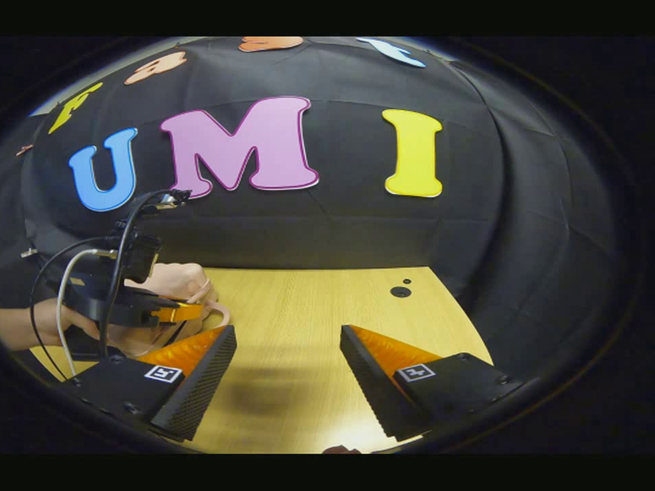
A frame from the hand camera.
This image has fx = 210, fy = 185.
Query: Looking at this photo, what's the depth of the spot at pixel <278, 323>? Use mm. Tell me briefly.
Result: I'd say 389 mm.
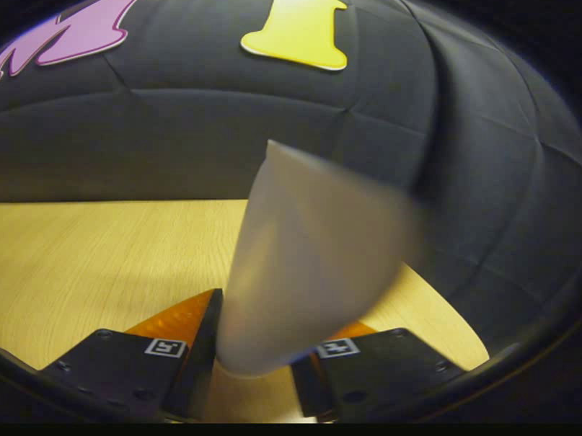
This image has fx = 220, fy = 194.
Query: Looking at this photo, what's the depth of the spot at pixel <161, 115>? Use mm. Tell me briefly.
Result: I'd say 247 mm.
